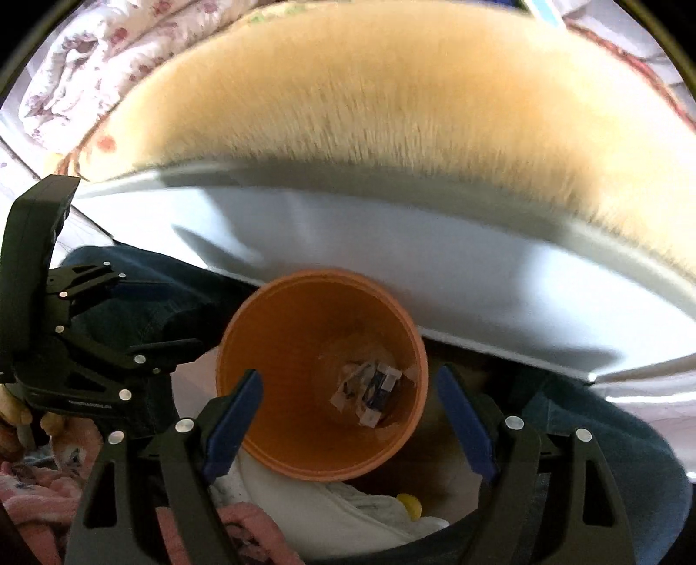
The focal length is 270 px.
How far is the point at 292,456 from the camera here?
281 mm

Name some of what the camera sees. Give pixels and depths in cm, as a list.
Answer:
- orange bin (279, 443): 29.8 cm
- white cloth (326, 509): 22.2 cm
- beige furry blanket (392, 109): 7.2 cm

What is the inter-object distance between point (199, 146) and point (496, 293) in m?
0.253

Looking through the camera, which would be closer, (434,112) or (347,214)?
(434,112)

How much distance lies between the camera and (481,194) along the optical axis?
0.291 feet

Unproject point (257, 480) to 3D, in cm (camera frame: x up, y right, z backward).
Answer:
(-20.3, -10.6, -24.1)

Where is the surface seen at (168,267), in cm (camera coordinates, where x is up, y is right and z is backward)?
(5.7, -30.3, -36.7)

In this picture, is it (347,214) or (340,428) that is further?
(340,428)

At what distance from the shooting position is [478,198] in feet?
0.307

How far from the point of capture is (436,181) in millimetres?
94

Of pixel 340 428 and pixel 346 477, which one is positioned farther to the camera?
pixel 340 428

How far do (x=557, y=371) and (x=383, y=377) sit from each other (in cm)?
31.5

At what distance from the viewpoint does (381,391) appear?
447mm

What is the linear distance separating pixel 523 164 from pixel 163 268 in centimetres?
46.3

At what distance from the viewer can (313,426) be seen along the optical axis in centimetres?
40.7

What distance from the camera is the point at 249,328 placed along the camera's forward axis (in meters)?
0.323

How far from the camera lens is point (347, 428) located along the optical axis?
44.6 centimetres
